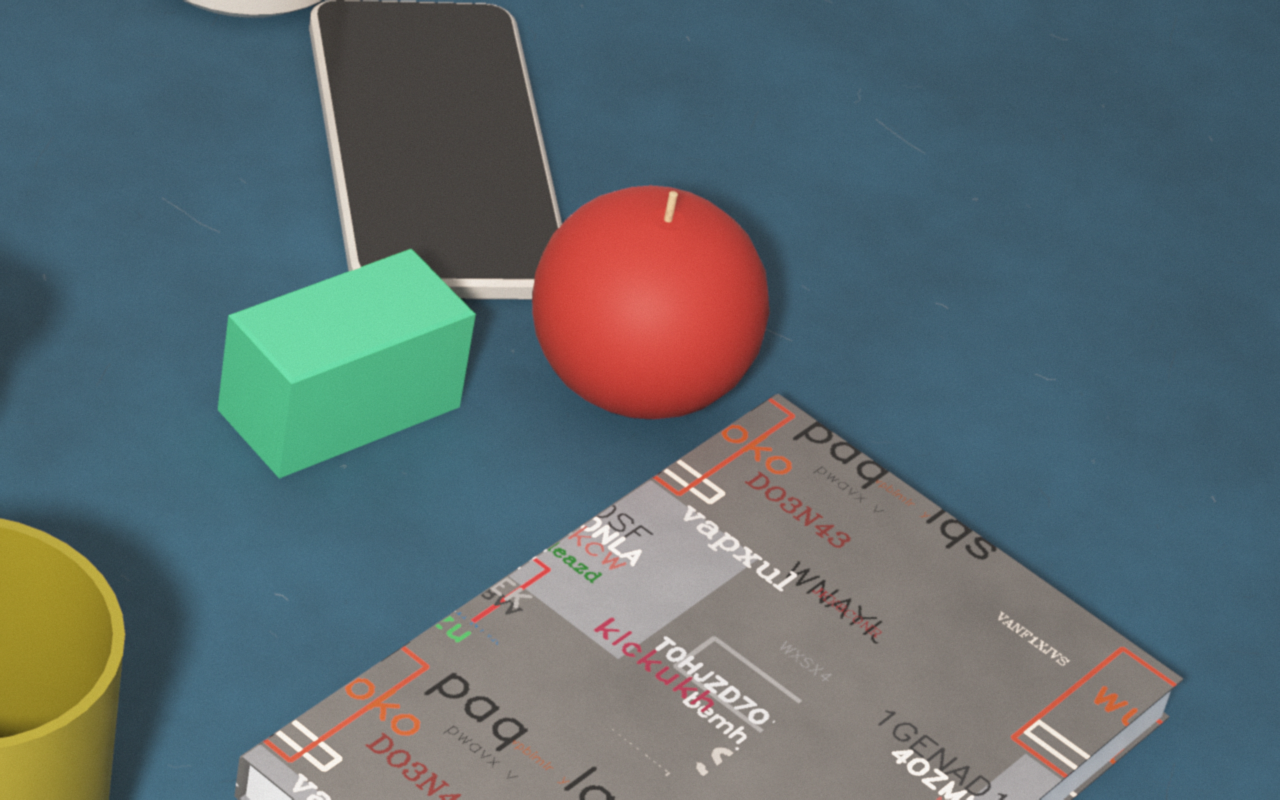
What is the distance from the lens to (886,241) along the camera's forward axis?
1.298 meters

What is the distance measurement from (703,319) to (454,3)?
0.223 m

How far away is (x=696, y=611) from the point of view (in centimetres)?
113.1

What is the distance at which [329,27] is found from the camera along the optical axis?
1323 millimetres

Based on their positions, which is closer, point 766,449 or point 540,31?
point 766,449

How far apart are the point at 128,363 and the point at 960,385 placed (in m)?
0.267

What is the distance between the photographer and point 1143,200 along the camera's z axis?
1337mm

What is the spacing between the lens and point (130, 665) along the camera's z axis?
1104 mm

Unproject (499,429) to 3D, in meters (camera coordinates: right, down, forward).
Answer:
(-0.043, 0.009, 1.201)

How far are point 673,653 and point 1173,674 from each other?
150mm

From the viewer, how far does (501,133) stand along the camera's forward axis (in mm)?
1295

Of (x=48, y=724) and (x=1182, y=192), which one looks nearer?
(x=48, y=724)

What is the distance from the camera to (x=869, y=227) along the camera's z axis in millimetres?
1302

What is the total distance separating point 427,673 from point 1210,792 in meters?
0.233

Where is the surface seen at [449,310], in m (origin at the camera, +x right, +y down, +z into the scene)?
(-0.058, -0.027, 1.175)

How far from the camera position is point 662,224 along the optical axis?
1.179 meters

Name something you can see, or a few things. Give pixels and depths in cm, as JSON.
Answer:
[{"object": "block", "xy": [345, 362], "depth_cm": 115.2}, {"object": "book", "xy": [740, 656], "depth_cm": 112.0}]
